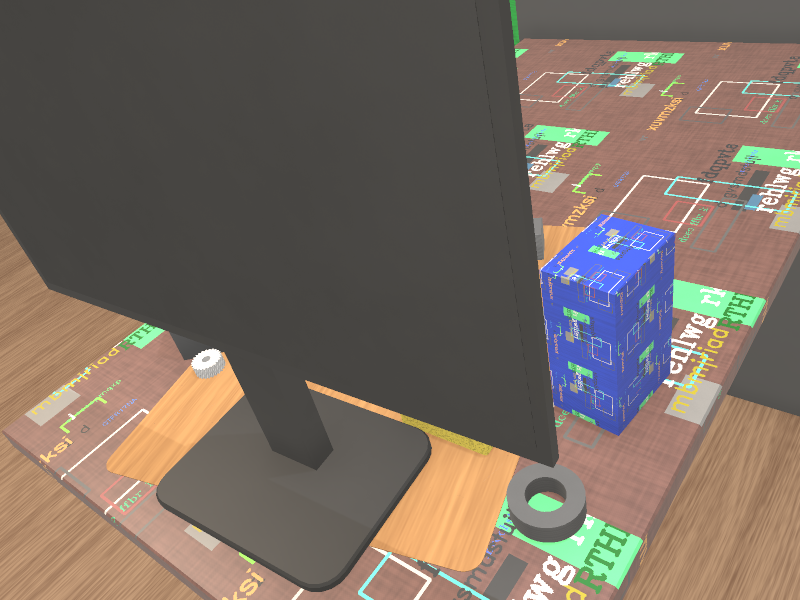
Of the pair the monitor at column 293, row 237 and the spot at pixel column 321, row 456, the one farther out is the spot at pixel column 321, row 456.
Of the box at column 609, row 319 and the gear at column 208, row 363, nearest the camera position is the box.
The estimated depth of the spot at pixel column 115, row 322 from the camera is 2471 mm.
